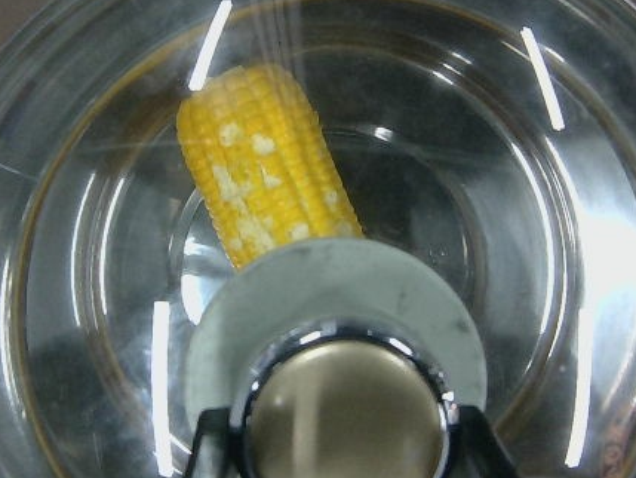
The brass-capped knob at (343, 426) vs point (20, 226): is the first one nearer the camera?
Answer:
Yes
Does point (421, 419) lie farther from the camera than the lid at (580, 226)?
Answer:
No
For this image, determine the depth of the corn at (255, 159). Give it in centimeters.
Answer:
22.8
